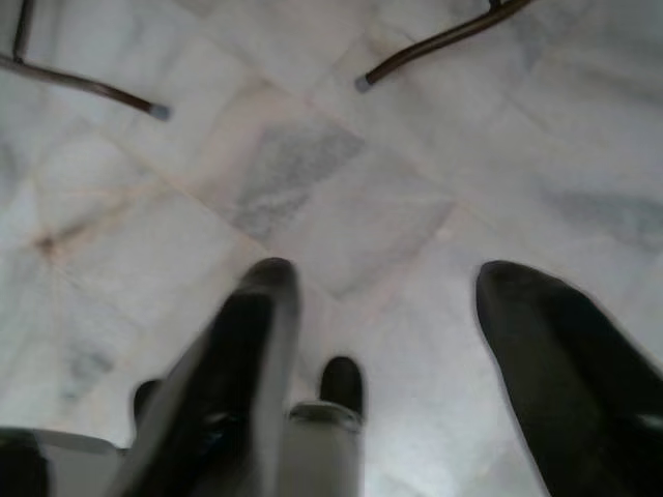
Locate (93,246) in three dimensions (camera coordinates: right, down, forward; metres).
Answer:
(-0.423, 0.002, 0.740)

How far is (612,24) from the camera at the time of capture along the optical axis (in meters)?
0.768

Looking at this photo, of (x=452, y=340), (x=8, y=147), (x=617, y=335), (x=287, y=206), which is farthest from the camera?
(x=8, y=147)

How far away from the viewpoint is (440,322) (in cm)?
63.1

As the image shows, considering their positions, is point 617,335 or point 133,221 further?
point 133,221

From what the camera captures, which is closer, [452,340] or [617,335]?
[617,335]

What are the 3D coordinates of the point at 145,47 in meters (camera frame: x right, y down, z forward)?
(-0.378, -0.403, 0.843)

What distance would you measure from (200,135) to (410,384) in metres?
0.563

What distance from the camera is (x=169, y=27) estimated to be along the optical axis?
847mm

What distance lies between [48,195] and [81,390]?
0.374 metres

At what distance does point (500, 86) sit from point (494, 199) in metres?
0.203

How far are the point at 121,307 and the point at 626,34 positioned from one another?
102.6cm

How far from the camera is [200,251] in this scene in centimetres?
70.8

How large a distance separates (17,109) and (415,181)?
0.819 m

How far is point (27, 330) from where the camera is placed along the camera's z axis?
2.365 ft

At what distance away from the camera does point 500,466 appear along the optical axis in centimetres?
58.9

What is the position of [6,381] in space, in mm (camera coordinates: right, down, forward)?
(-551, 230, 708)

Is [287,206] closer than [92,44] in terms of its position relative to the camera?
Yes

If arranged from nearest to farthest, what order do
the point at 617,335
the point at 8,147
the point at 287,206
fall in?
the point at 617,335 → the point at 287,206 → the point at 8,147

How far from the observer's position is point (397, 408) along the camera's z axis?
24.39 inches

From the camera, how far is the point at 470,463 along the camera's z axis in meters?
0.595

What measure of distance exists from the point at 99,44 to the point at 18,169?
0.302 meters

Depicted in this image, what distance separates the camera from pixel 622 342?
0.065 meters
